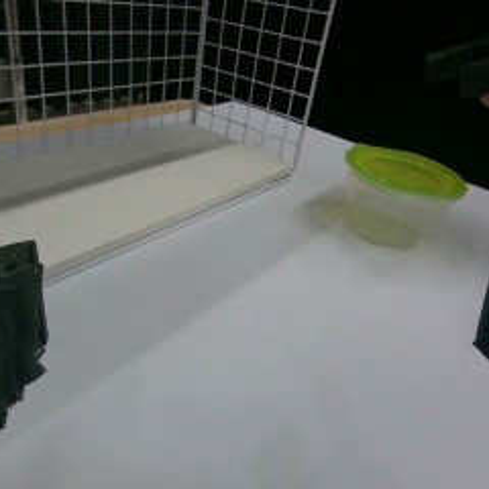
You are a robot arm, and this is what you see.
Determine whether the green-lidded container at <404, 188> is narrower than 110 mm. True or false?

true

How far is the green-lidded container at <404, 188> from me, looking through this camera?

13.7 in

